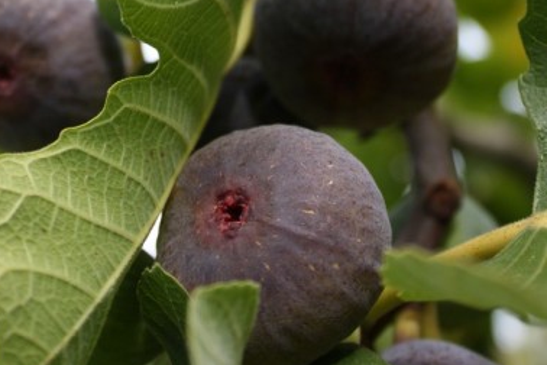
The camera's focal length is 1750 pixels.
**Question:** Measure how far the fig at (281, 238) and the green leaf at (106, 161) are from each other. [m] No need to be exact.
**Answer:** Around 0.05 m.

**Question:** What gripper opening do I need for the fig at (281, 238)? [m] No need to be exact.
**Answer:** I'd estimate 0.05 m.

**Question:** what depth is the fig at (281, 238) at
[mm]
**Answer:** It's 356 mm away.

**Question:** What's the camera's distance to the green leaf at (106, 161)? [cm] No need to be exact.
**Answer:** That's 38 cm.

